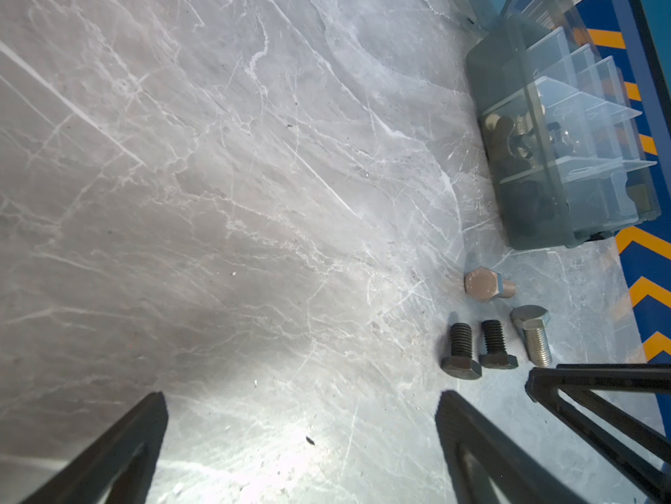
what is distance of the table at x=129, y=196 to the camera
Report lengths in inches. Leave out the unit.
4.6
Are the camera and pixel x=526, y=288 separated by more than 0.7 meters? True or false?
false
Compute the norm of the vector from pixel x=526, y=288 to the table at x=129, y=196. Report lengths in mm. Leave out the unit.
343
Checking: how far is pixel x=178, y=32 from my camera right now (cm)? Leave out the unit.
14.0
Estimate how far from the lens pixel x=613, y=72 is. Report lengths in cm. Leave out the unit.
38.1
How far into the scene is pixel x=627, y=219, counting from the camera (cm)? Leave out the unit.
32.9
